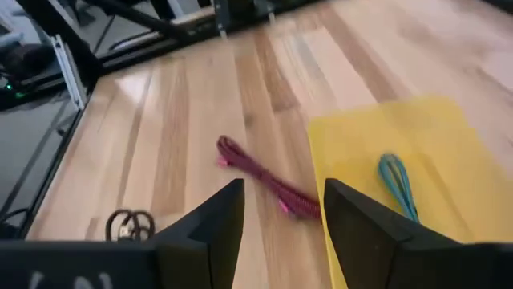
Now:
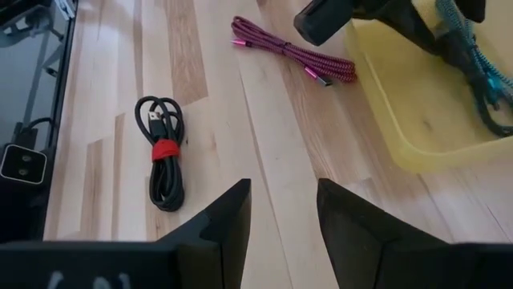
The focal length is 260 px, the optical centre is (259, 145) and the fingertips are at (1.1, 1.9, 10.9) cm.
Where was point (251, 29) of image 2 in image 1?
[234, 150]
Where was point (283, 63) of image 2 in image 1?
[259, 188]
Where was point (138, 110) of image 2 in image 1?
[110, 222]
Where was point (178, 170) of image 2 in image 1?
out of view
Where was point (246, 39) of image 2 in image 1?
[228, 159]
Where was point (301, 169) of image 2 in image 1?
out of view
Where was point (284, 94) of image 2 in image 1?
[257, 225]
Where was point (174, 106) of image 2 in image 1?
[148, 218]
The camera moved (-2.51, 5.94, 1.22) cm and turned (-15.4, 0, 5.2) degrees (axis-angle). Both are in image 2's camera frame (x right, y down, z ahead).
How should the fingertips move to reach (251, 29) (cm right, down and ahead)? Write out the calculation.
Same point in image 1: (234, 150)
Lens distortion: small
Without the rotation = (234, 150) rotated by (15.4, 0, -5.2) degrees = (231, 81)
Parallax in y = 81 - 29 = 52 px
Pixels from centre = 81 - 145 = -64 px
Depth = (focal length * move down - pixels from centre * move ahead) / parallax = (260 * 5.94 - (-64) * 1.22) / 52 = (1544.4 - (-78.08)) / 52 = 1622.48 / 52 = 31.2 cm
Right of the camera = (x - centre x) * depth / focal length = (251 - 259) * 31.2 / 260 = -1.0 cm
Down from the camera = (y - centre y) * depth / focal length = (29 - 145) * 31.2 / 260 = -13.9 cm
From the fingertips = (right, down, depth) - fingertips = (-1.0, -13.9, 31.2) - (1.1, 1.9, 10.9) = (-2.1, -15.8, 20.3) cm
Would closing now pinch that exact spot? no
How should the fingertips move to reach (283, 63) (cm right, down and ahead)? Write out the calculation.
Same point in image 1: (259, 188)
Lens distortion: small
Without the rotation = (259, 188) rotated by (15.4, 0, -5.2) degrees = (260, 118)
Parallax in y = 118 - 63 = 55 px
Pixels from centre = 118 - 145 = -27 px
Depth = (focal length * move down - pixels from centre * move ahead) / parallax = (260 * 5.94 - (-27) * 1.22) / 55 = (1544.4 - (-32.94)) / 55 = 1577.34 / 55 = 28.7 cm
Right of the camera = (x - centre x) * depth / focal length = (283 - 259) * 28.7 / 260 = 2.6 cm
Down from the camera = (y - centre y) * depth / focal length = (63 - 145) * 28.7 / 260 = -9.1 cm
From the fingertips = (right, down, depth) - fingertips = (2.6, -9.1, 28.7) - (1.1, 1.9, 10.9) = (1.5, -11.0, 17.8) cm
Would closing now pinch that exact spot? no
